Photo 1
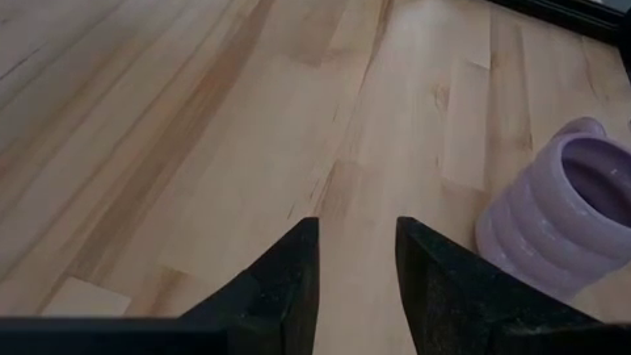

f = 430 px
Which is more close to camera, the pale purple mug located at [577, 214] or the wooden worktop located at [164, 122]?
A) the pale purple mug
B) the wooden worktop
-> A
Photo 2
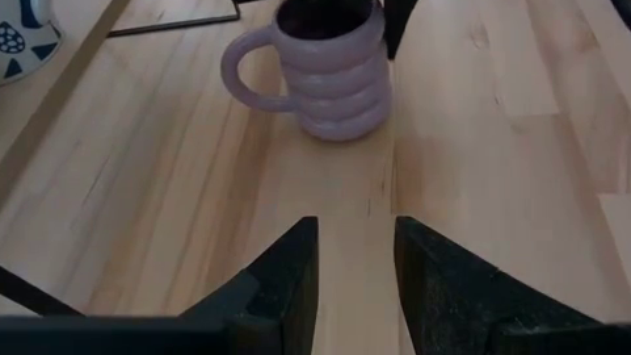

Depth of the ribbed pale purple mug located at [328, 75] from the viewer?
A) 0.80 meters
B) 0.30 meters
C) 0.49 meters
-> B
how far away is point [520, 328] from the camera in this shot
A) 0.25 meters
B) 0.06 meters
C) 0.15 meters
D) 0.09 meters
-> B
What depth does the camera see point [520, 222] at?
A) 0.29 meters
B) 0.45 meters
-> A
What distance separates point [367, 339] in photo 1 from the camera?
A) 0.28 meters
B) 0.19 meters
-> A
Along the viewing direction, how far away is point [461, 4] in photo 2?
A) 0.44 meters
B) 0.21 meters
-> A
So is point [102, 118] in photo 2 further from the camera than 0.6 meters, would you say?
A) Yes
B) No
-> B
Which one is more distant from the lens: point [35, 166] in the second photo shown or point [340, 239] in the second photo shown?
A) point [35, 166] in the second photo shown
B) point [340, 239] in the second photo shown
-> A
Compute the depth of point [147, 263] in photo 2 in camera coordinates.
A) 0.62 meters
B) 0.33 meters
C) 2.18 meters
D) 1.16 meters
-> B
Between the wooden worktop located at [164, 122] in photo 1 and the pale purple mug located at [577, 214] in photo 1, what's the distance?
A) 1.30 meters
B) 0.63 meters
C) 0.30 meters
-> C
